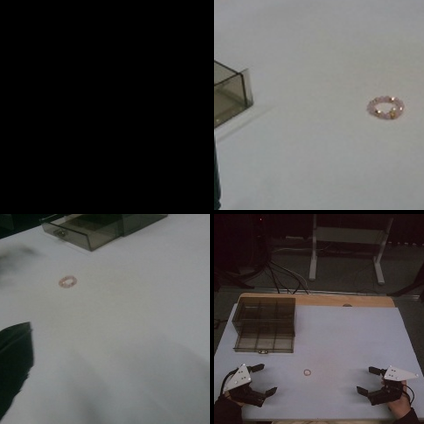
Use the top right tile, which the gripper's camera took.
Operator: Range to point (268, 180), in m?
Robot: Depth: 0.178 m.
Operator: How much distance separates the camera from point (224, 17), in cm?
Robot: It's about 37.8 cm away.
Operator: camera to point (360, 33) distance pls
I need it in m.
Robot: 0.347 m from the camera.
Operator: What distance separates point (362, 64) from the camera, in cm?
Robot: It's 29.1 cm away.
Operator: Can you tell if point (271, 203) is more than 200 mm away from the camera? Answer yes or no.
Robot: no
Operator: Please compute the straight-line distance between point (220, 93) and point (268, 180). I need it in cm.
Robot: It comes to 6.8 cm.
